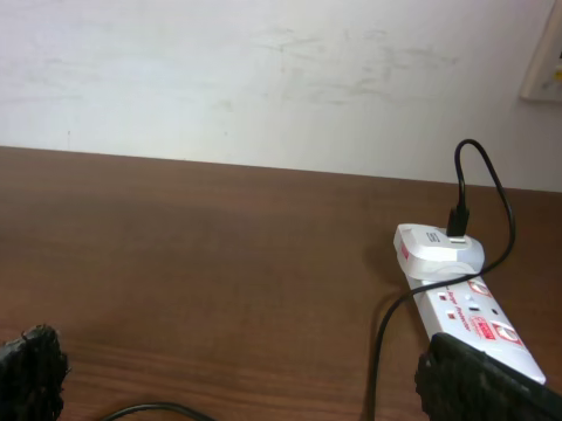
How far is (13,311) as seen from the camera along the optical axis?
30.6 cm

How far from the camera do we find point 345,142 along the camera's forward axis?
604 mm

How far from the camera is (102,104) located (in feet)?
1.901

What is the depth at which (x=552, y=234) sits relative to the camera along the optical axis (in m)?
0.519

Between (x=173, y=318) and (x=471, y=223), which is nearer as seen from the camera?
(x=173, y=318)

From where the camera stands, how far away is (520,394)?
0.221 ft

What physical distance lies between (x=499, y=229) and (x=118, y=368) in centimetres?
47.8

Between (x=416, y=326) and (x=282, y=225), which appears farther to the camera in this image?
(x=282, y=225)

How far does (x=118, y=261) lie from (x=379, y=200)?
36.2 cm

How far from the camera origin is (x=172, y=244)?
1.361 ft

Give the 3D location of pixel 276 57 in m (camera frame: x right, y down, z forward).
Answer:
(-0.007, -0.219, 0.545)

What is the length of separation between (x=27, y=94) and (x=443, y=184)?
0.682m

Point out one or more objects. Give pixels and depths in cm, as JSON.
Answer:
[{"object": "white wall", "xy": [225, 70], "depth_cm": 55.4}, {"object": "socket", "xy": [461, 315], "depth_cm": 32.6}]

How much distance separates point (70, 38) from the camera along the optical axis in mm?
532

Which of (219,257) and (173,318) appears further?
(219,257)

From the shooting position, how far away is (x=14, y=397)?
2.85 inches

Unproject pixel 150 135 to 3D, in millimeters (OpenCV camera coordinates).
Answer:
(-213, -123, 603)

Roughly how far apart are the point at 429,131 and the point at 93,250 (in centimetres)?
49.7
